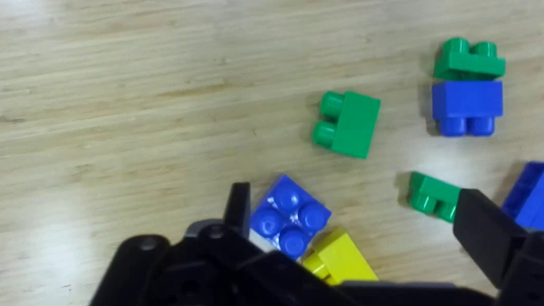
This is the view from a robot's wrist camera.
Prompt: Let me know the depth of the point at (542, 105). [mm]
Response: About 424 millimeters.

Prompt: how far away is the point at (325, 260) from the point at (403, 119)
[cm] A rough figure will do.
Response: Looks like 18 centimeters.

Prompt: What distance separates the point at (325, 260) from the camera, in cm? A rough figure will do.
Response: Approximately 39 centimeters.

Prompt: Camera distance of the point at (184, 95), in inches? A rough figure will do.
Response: Around 16 inches.

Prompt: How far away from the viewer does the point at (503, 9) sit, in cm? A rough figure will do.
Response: I'd estimate 42 centimeters.

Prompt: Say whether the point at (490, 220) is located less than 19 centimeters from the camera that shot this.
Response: Yep

